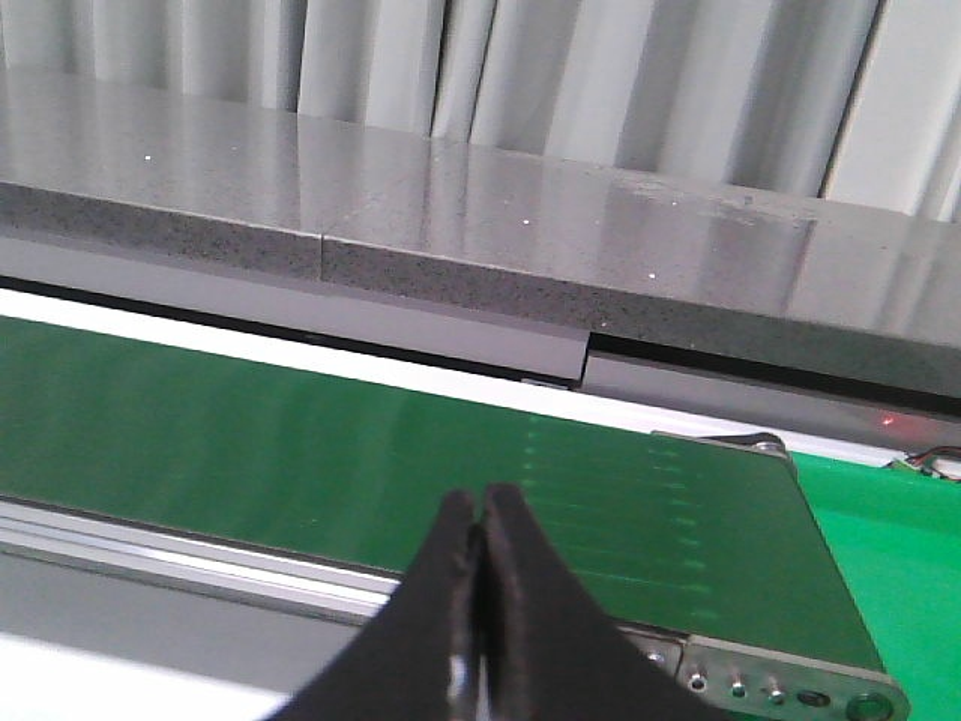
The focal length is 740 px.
[INFO] the button @ column 816, row 699 depth: 27.2 cm
[INFO] offset from gripper axis to the button @ column 816, row 699: Right 12.0 cm and down 14.6 cm
[INFO] distance from fingertips to the green conveyor belt @ column 248, row 451: 25.5 cm
